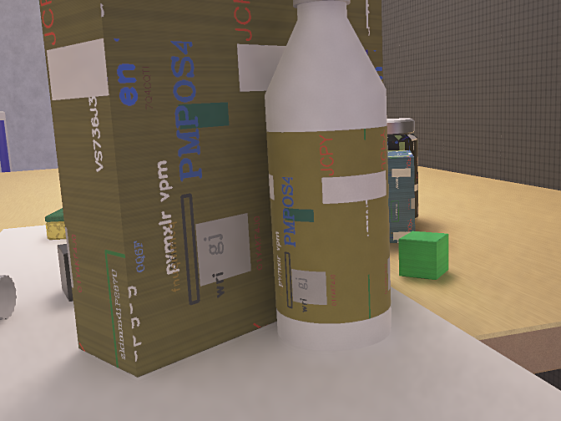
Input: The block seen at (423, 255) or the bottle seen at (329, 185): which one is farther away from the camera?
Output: the block
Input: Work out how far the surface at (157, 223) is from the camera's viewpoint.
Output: 30.2 cm
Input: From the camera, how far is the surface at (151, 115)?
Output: 29.4 cm
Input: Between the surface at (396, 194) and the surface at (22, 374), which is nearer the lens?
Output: the surface at (22, 374)
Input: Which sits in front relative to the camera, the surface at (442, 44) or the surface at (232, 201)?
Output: the surface at (232, 201)
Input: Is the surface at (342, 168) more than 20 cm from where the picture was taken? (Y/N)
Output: Y
